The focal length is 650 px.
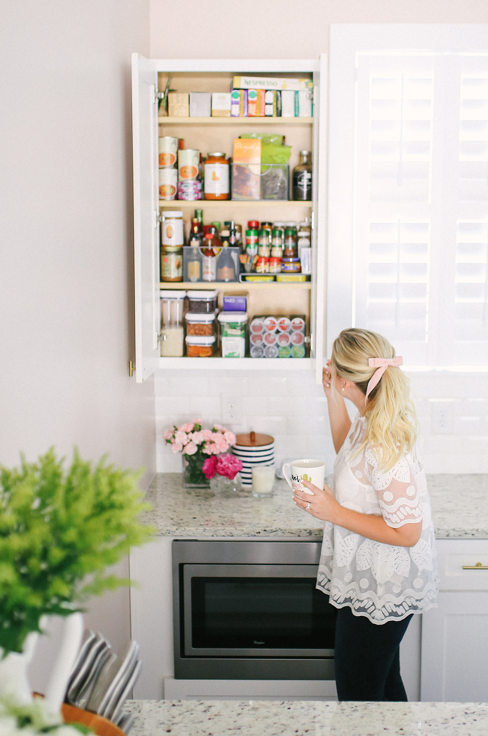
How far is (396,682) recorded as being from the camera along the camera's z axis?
1977mm

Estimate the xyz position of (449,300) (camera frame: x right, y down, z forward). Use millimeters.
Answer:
(830, -273, 2633)

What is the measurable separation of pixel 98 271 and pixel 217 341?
2.72 ft

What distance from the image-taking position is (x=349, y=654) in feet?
6.04

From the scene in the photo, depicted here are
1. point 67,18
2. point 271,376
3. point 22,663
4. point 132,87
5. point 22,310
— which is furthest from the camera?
point 271,376

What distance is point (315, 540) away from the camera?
2195 millimetres

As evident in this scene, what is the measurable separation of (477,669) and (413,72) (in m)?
2.20

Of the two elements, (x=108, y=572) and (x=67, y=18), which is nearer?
(x=67, y=18)

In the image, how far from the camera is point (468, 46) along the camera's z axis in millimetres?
2519

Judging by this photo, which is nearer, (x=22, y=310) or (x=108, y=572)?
(x=22, y=310)

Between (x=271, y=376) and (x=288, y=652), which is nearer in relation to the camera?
(x=288, y=652)

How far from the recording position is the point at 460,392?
8.91ft

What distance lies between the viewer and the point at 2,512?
1.98ft

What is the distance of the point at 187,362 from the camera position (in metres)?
2.46

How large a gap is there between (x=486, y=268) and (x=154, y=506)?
1.60 metres

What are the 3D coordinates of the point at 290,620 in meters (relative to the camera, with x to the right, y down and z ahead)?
(0.16, 0.87, 2.24)

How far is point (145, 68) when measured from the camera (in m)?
2.00

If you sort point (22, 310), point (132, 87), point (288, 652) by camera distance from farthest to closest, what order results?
point (288, 652), point (132, 87), point (22, 310)

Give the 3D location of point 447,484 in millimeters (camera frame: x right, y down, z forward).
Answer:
(818, 467, 2615)

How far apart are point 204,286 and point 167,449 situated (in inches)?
30.2

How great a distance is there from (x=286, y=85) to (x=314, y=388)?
1.18 metres

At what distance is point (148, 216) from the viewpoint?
210 cm

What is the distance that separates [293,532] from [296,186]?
1271 mm
